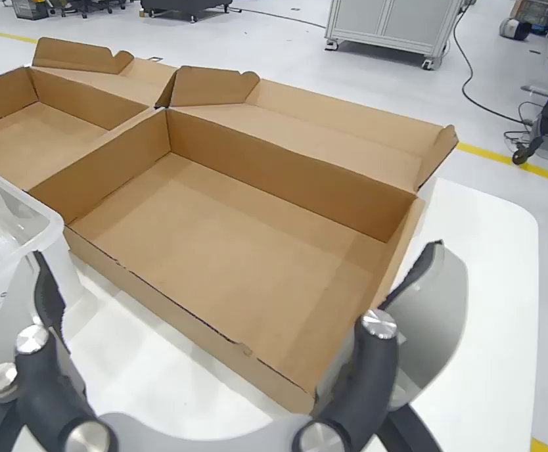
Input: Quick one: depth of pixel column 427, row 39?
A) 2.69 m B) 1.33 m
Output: A
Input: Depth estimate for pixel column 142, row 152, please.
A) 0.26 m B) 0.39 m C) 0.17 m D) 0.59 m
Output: B
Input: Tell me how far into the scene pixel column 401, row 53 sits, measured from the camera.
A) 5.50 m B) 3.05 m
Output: B
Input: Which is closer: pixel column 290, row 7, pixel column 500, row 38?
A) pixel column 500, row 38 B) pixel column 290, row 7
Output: A
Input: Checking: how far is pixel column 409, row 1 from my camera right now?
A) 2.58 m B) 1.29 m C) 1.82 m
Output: A
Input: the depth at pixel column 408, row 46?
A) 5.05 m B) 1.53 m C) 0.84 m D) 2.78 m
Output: D
